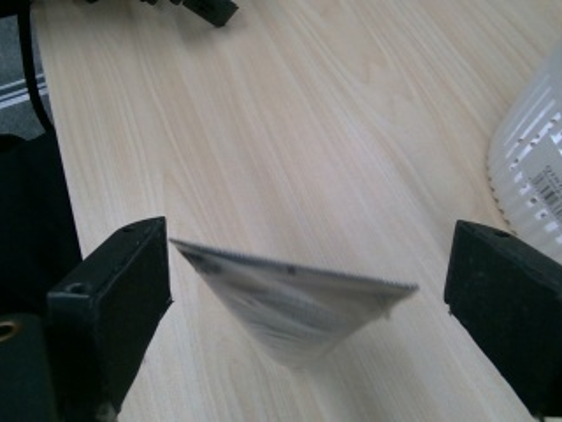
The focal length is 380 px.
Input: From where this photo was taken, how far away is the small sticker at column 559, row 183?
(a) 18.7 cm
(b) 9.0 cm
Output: a
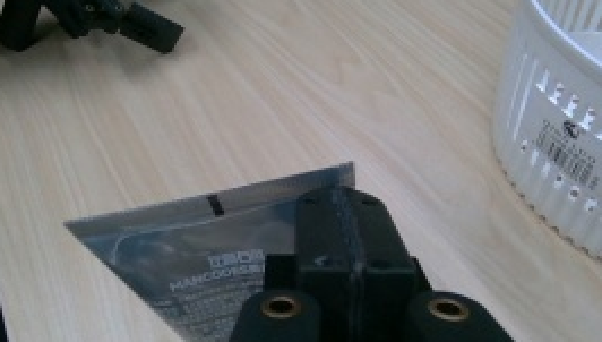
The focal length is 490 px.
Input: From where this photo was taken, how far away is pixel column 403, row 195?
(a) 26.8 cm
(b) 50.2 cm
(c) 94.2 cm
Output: a
